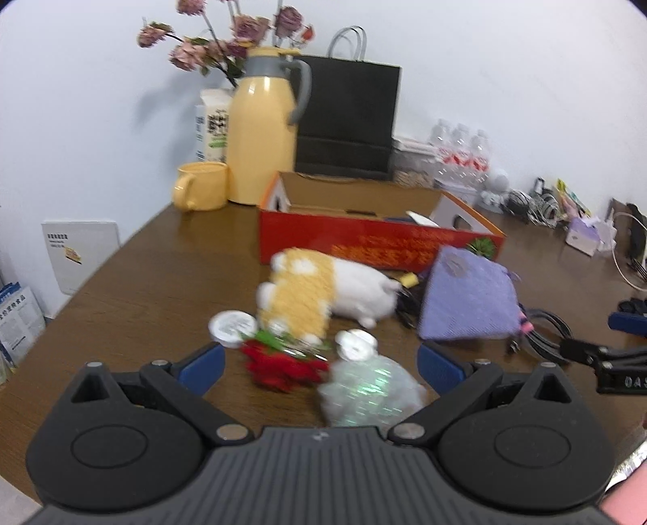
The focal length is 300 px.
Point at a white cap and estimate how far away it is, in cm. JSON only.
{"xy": [358, 345], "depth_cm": 23.5}
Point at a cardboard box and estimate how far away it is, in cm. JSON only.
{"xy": [349, 234], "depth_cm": 34.8}
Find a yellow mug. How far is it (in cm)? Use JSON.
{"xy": [201, 186], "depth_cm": 49.6}
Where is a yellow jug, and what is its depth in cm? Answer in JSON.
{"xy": [266, 114], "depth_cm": 48.4}
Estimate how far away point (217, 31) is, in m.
0.577
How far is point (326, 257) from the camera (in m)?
0.285
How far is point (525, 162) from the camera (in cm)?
76.8
